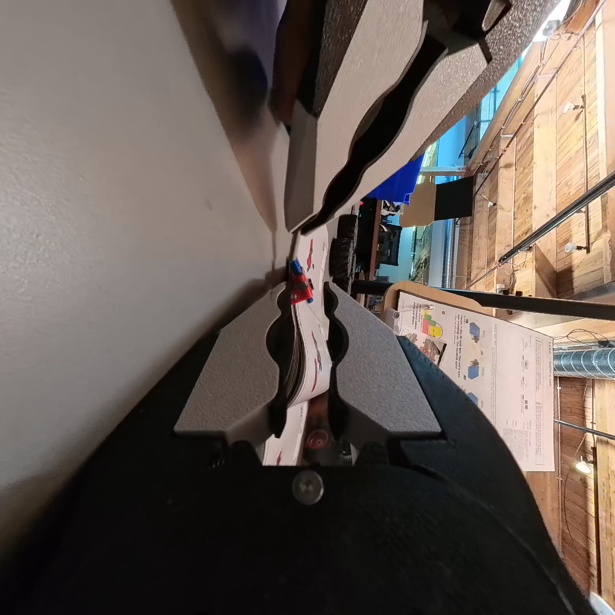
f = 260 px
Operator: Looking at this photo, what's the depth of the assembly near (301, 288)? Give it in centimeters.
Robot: 15.0 cm
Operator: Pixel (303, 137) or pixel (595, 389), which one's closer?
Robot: pixel (303, 137)
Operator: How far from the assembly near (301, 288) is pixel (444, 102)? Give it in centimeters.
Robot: 10.4 cm
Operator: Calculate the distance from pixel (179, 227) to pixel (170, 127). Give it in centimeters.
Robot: 2.6 cm
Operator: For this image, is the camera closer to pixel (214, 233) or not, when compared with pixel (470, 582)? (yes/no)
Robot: no
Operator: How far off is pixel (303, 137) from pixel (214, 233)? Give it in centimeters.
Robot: 5.0 cm
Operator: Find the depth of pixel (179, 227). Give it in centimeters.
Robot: 7.8 cm
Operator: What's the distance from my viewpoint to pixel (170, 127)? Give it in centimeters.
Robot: 7.1 cm
